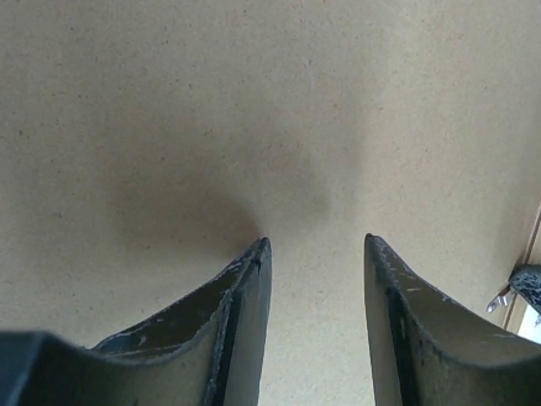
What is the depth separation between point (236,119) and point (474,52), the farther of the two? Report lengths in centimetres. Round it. 3 centimeters
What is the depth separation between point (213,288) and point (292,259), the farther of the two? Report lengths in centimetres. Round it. 6 centimeters
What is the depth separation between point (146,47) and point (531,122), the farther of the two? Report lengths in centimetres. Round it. 8 centimeters
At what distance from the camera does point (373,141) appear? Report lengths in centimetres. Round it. 16 centimeters
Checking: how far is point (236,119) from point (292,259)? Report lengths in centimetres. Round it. 5 centimeters
